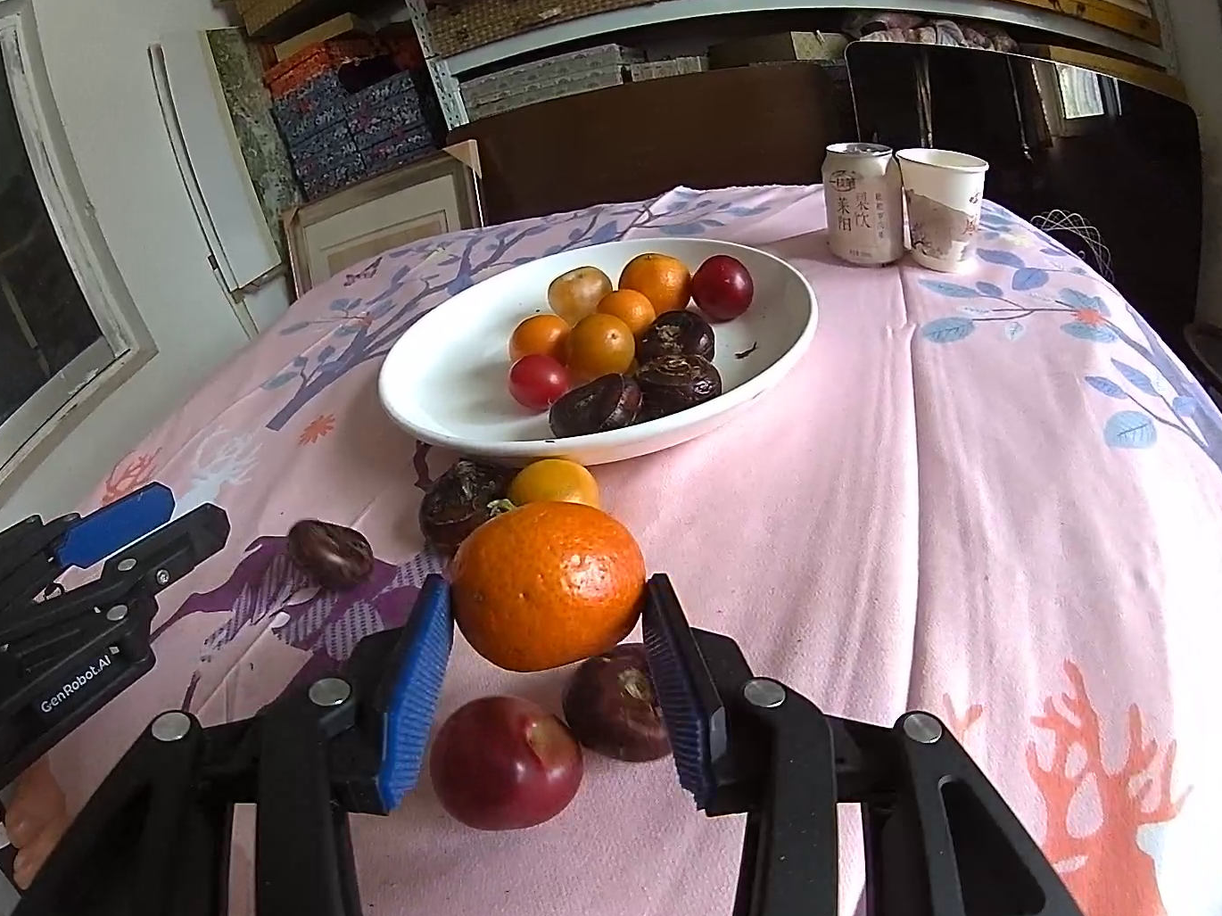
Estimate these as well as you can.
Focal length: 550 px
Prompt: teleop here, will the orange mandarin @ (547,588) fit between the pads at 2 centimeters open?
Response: No.

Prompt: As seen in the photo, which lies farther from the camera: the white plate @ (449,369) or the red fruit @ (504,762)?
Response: white plate

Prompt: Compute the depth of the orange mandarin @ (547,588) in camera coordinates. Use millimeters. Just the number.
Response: 108

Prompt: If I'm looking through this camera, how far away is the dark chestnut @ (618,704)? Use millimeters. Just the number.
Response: 140

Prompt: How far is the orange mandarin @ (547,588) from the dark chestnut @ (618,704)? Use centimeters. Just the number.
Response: 5.6

